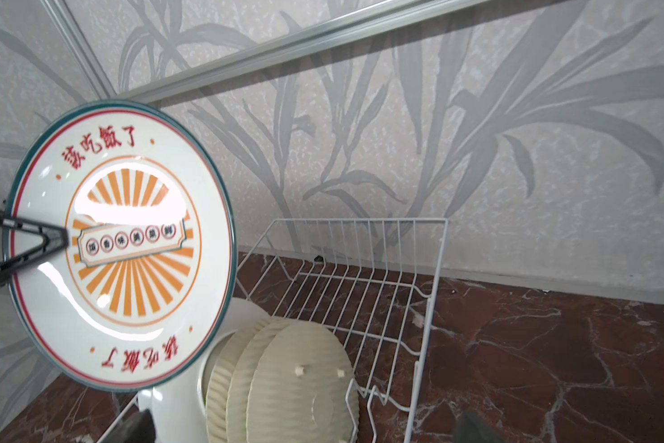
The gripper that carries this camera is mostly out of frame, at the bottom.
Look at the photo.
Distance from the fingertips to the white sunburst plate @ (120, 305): 20.7 centimeters.
